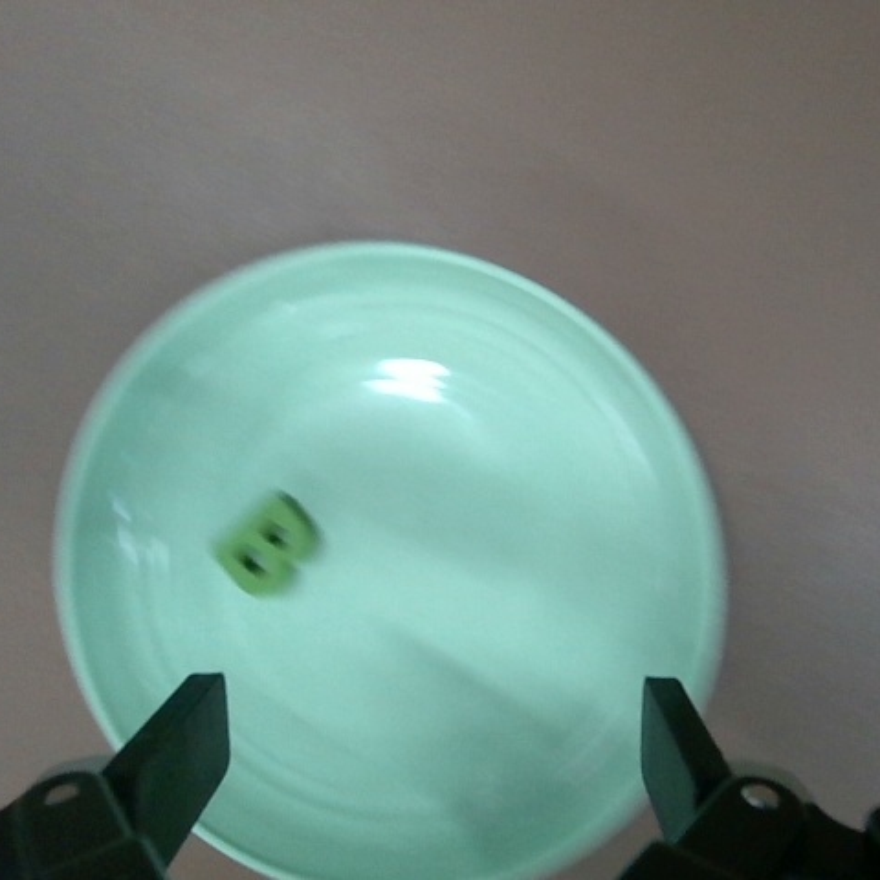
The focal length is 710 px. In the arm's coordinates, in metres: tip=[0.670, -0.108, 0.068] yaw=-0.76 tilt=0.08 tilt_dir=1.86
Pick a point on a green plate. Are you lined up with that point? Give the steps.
Green plate: pixel (506, 558)
Where the gripper would land: (462, 629)
Error right in the picture ≈ 0.015 m
Error up in the picture ≈ 0.023 m
Picture right, in the arm's axes = (cos(yaw), sin(yaw)) = (cos(-0.76), sin(-0.76)) = (0.725, -0.689)
Picture up, in the arm's axes = (-sin(yaw), cos(yaw)) = (0.689, 0.725)
Move = error right × picture right + error up × picture up = 0.015 × (0.725, -0.689) + 0.023 × (0.689, 0.725) = (0.027, 0.006) m
Target = tip + move = (0.670, -0.108) + (0.027, 0.006) = (0.697, -0.102) m
Length of the move = √(0.027² + 0.006²) = 0.028 m
Lined up (within 0.02 m)? 0.028 ≥ 0.02, so no
